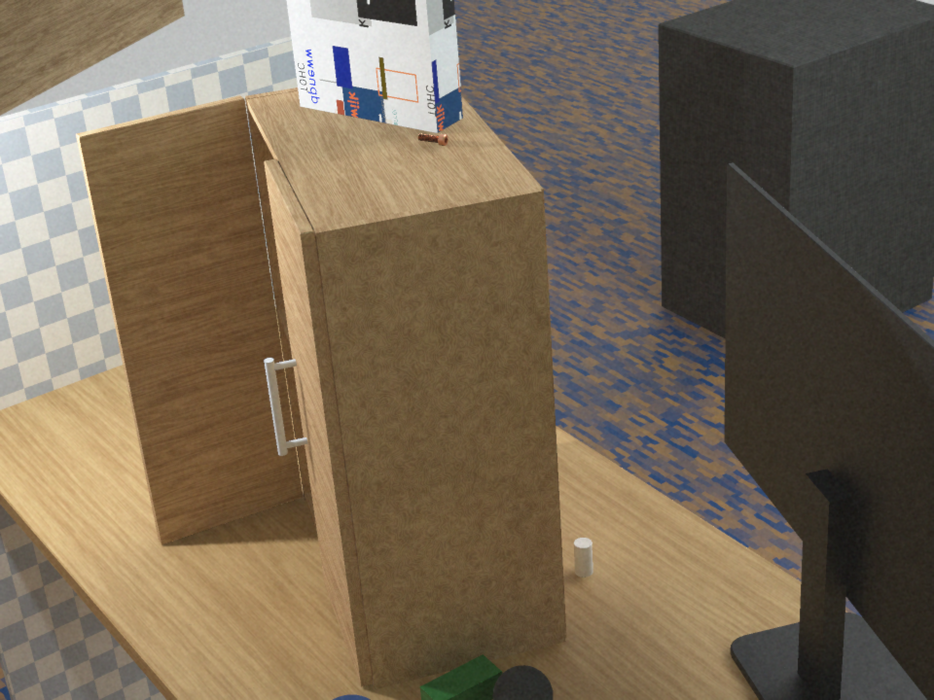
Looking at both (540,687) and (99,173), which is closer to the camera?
(540,687)

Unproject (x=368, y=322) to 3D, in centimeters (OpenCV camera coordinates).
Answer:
(-10.0, -2.8, 161.3)

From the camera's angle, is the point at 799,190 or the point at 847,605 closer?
the point at 847,605

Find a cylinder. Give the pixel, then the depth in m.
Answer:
(583,557), 1.973 m

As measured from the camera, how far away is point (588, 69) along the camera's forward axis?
245.69 inches

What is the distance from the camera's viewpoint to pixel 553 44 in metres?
6.534

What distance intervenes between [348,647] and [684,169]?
8.406 ft

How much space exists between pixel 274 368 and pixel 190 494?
365 mm

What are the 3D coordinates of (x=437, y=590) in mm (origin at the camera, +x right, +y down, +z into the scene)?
(-33, 271, 1795)

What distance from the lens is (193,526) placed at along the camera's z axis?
2.120m

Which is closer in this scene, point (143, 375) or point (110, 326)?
point (143, 375)

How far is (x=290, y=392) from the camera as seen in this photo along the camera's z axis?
2.097 m

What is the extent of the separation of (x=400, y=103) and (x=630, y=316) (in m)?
2.744

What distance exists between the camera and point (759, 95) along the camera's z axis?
12.693ft

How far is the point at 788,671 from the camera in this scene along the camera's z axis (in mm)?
1798

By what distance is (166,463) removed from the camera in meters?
2.061

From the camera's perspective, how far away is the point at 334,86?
5.958ft

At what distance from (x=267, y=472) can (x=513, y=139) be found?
3.664 m
